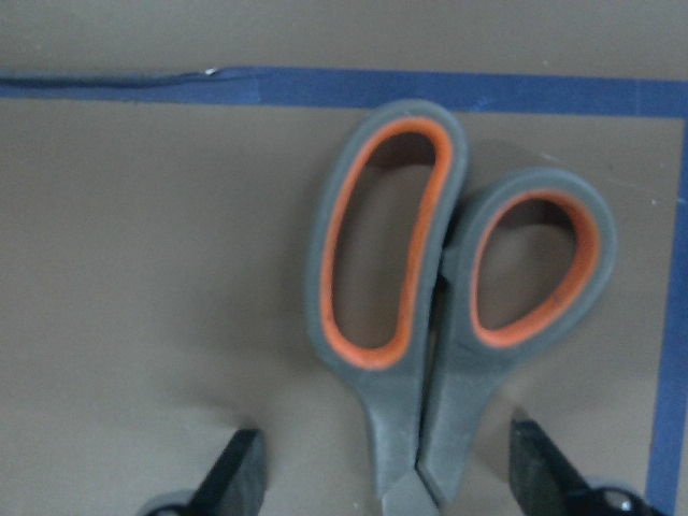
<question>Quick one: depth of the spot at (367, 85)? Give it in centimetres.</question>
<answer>13.0</answer>
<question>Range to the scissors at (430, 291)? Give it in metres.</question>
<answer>0.128</answer>
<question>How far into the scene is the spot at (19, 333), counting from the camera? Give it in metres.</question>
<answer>0.135</answer>
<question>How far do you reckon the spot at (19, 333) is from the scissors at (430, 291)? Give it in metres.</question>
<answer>0.111</answer>
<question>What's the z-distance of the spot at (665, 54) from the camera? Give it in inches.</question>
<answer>5.2</answer>
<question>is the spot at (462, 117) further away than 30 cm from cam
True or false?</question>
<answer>false</answer>
